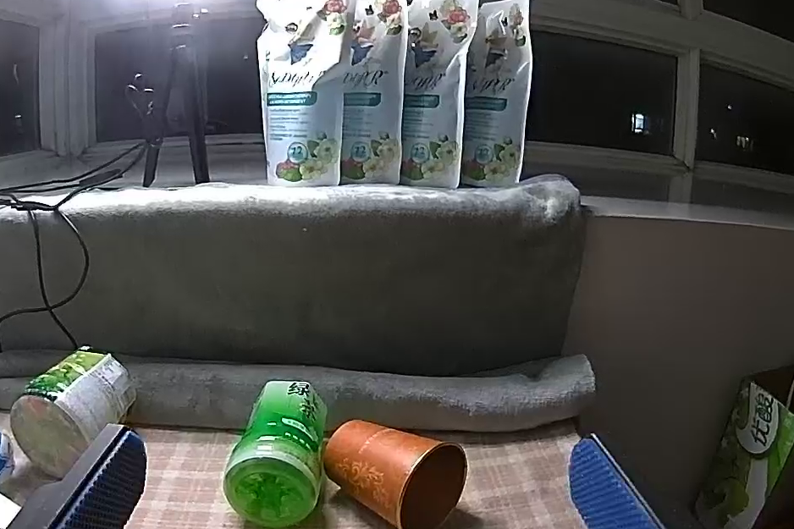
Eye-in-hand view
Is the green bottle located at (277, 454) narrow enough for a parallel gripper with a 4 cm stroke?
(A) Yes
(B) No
(B) No

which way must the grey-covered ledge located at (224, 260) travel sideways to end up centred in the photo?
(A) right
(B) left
(A) right

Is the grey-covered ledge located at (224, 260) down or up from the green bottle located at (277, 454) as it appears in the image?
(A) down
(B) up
(B) up

